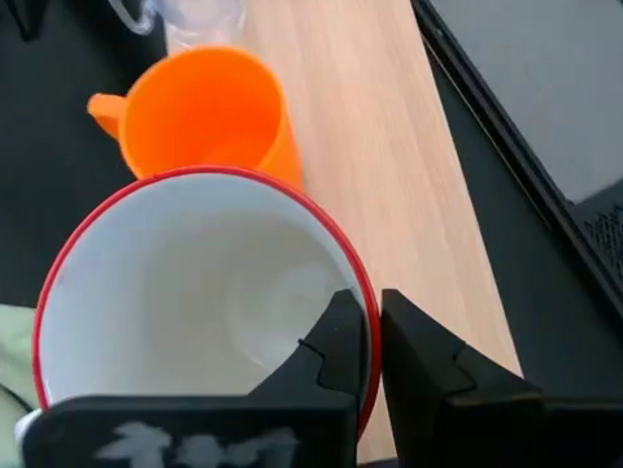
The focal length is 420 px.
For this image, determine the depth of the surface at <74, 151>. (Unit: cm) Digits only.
48.6
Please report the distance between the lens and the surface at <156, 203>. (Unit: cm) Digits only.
11.9
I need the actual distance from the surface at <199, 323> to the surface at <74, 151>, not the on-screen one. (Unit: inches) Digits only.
16.9
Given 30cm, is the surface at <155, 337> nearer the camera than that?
Yes
